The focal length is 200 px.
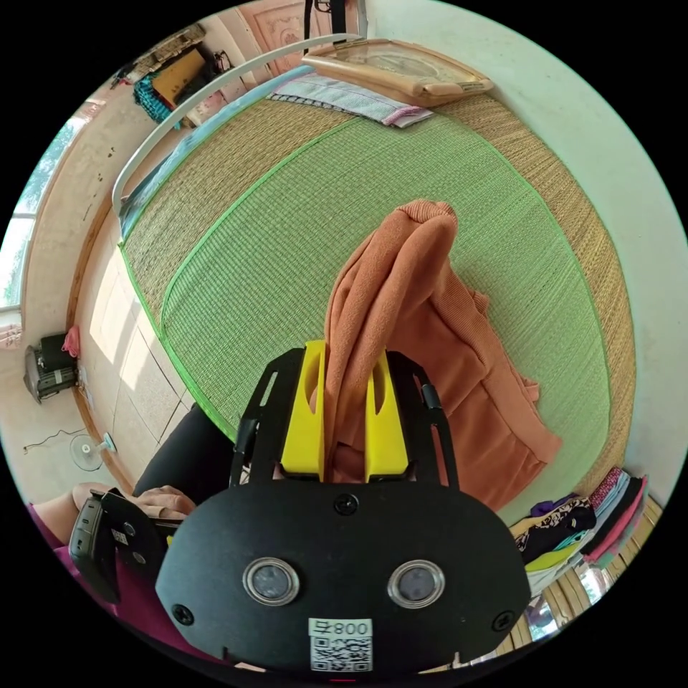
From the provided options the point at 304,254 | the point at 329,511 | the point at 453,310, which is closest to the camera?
the point at 329,511

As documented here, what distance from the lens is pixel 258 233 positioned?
0.921 feet

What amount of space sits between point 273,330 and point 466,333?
0.915ft

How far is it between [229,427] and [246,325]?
188mm

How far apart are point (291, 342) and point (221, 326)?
131 millimetres

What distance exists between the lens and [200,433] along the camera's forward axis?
30.8 centimetres

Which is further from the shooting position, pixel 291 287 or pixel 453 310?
pixel 291 287

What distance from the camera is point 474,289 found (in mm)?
271

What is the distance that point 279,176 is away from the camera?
0.265 m

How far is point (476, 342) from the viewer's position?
23.7cm

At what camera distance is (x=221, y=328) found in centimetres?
30.0

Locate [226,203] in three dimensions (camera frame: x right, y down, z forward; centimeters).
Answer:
(-22.5, -27.3, 27.5)

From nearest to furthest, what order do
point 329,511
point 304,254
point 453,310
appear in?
point 329,511, point 453,310, point 304,254

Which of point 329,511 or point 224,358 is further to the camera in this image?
point 224,358

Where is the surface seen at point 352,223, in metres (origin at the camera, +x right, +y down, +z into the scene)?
(0.010, -0.192, 0.272)

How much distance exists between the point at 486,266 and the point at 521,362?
180mm

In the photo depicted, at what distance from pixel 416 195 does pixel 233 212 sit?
1.038ft

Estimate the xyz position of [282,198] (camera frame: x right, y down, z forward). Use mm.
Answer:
(-107, -254, 271)

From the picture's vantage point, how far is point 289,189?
268mm

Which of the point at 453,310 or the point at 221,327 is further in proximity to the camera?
the point at 221,327

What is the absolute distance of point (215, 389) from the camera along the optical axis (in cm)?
30.8

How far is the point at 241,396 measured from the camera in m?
0.308

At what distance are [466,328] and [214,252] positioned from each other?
0.421 meters
